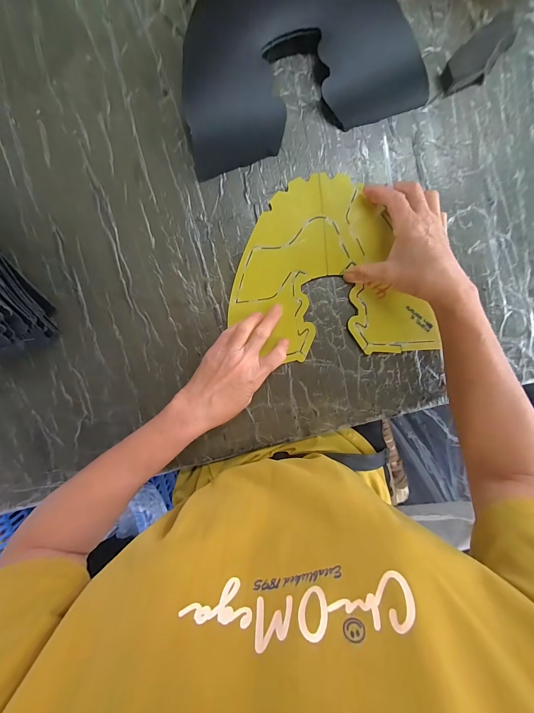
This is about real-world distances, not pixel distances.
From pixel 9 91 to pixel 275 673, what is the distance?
58.8 cm

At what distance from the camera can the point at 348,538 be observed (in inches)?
8.36

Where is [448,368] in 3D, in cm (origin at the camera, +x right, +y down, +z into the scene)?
(20.3, 1.4, 32.3)

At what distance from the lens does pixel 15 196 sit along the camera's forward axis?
0.350m

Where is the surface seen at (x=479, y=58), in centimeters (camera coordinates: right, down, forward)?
(23.0, -32.2, 31.2)

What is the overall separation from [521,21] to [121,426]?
0.667 meters

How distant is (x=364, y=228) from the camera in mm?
348

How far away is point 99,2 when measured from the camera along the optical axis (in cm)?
32.1

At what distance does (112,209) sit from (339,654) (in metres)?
0.454

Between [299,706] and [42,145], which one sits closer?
[299,706]

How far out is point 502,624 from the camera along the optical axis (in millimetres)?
166

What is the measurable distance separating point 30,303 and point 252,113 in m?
0.337

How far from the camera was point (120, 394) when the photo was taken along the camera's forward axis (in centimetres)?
38.3

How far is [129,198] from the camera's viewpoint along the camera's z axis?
353 millimetres

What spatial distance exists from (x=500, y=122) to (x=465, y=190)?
8.1 cm

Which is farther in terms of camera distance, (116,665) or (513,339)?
(513,339)

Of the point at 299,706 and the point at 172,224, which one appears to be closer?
the point at 299,706

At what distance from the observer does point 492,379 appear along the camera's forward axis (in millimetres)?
286

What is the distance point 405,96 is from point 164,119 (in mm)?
276

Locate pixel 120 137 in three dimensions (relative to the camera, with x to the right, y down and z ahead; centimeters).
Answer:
(-17.4, -25.9, 34.3)

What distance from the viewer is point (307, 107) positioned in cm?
33.7
